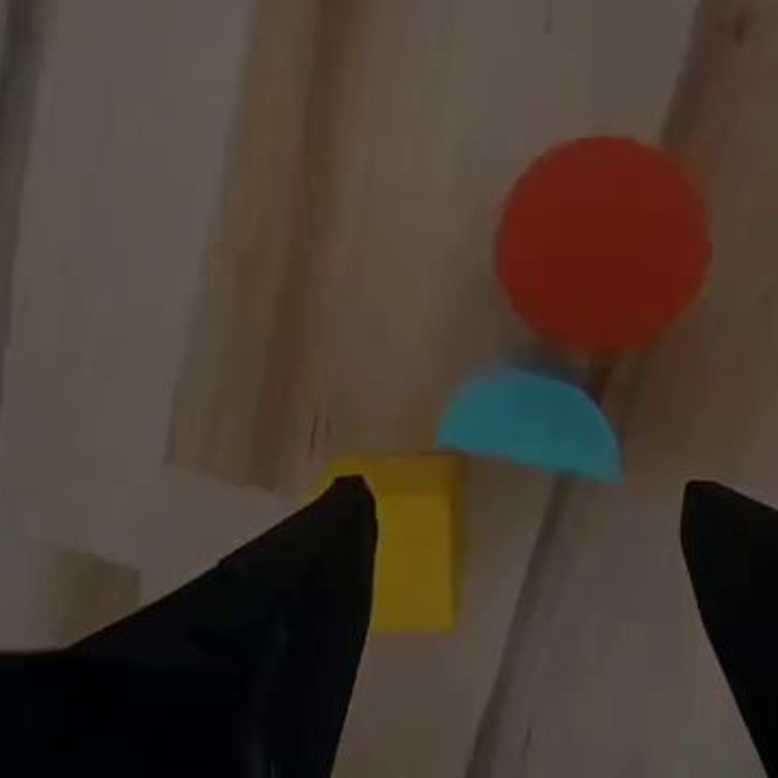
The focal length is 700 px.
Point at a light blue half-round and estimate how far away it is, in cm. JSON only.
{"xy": [530, 424], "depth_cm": 13.6}
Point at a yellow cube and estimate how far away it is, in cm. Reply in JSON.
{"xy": [398, 539], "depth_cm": 14.0}
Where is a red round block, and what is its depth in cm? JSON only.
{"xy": [604, 245], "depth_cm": 9.8}
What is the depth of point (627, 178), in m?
0.095
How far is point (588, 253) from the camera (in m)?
0.098
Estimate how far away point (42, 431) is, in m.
0.172
